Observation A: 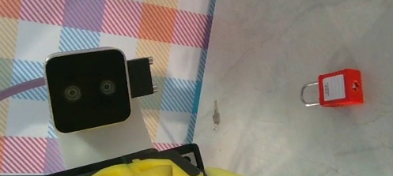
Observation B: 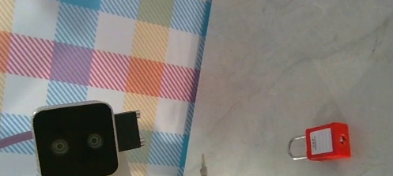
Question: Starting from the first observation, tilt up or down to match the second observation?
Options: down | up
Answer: up

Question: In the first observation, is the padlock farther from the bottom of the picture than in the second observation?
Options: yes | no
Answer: yes

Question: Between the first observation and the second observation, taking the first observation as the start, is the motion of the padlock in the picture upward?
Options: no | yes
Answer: no

